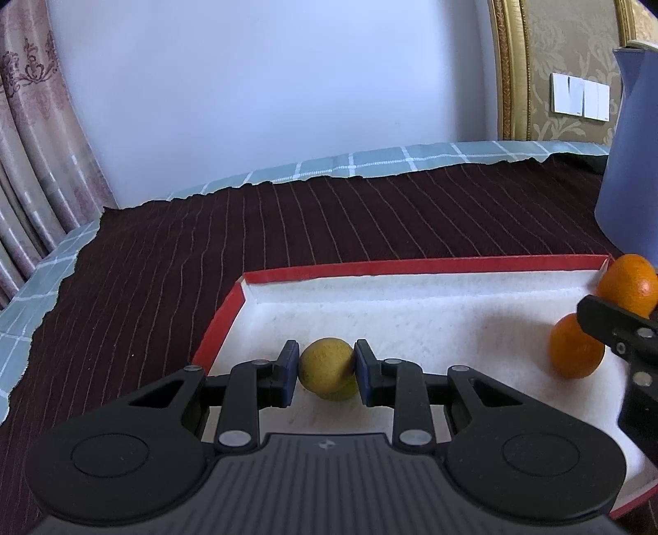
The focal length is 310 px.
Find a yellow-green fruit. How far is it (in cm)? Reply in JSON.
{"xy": [327, 361], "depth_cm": 12.8}
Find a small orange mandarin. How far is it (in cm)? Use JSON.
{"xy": [574, 352], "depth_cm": 13.5}
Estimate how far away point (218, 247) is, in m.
0.34
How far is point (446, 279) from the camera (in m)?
0.21
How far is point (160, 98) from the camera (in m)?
0.66
